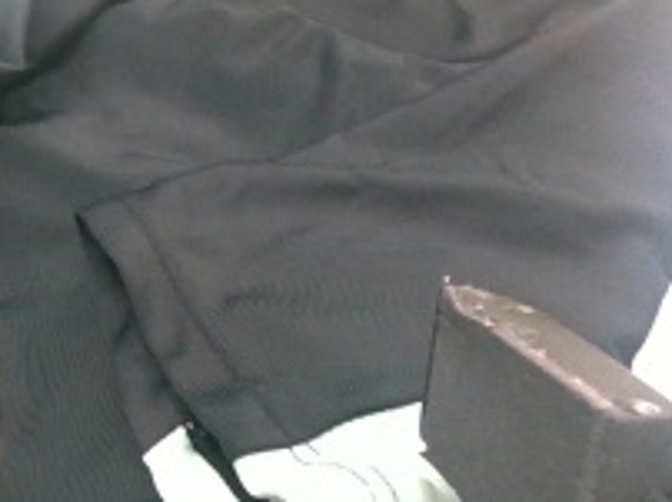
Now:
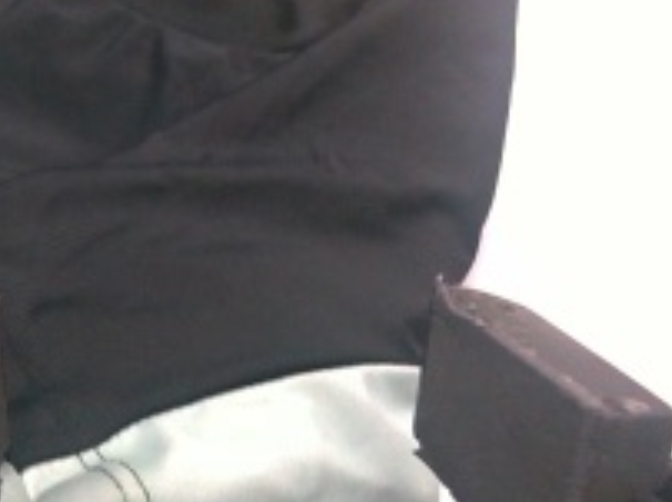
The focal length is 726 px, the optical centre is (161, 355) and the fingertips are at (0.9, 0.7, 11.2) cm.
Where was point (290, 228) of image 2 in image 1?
[483, 238]
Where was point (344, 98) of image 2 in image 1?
[533, 111]
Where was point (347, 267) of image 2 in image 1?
[541, 281]
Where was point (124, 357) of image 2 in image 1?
[322, 355]
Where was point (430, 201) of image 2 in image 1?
[628, 220]
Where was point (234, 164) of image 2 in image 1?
[420, 171]
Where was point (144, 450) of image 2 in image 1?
[365, 448]
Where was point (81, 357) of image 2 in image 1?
[277, 351]
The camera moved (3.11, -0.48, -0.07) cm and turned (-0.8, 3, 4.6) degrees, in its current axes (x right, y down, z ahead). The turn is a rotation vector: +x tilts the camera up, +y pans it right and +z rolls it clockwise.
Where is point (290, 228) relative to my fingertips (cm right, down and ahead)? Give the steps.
Same point in image 1: (483, 238)
Lens distortion: small
Corrected for the turn = (483, 238) rotated by (0.8, -3, -4.6) degrees = (429, 207)
Parallax in x = 429 - 290 = 139 px
Pixels from centre = 429 - 161 = 268 px
Depth = (focal length * move right - pixels from centre * move ahead) / parallax = (726 * 3.11 - 268 * (-0.07)) / 139 = (2257.86 - (-18.76)) / 139 = 2276.62 / 139 = 16.4 cm
Right of the camera = (x - centre x) * depth / focal length = (290 - 161) * 16.4 / 726 = 2.9 cm
Down from the camera = (y - centre y) * depth / focal length = (228 - 355) * 16.4 / 726 = -2.9 cm
From the fingertips = (right, down, depth) - fingertips = (2.9, -2.9, 16.4) - (0.9, 0.7, 11.2) = (2.0, -3.6, 5.2) cm
Is that point where the fingertips would close? no
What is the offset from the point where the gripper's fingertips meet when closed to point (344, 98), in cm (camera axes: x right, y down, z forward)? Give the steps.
Same point in image 1: (533, 111)
Lens distortion: small
Corrected for the turn = (533, 111) rotated by (0.8, -3, -4.6) degrees = (467, 79)
Parallax in x = 467 - 344 = 123 px
Pixels from centre = 467 - 161 = 306 px
Depth = (focal length * move right - pixels from centre * move ahead) / parallax = (726 * 3.11 - 306 * (-0.07)) / 123 = (2257.86 - (-21.42)) / 123 = 2279.28 / 123 = 18.5 cm
Right of the camera = (x - centre x) * depth / focal length = (344 - 161) * 18.5 / 726 = 4.7 cm
Down from the camera = (y - centre y) * depth / focal length = (98 - 355) * 18.5 / 726 = -6.5 cm
From the fingertips = (right, down, depth) - fingertips = (4.7, -6.5, 18.5) - (0.9, 0.7, 11.2) = (3.8, -7.2, 7.3) cm
Is that point where the fingertips would close? no
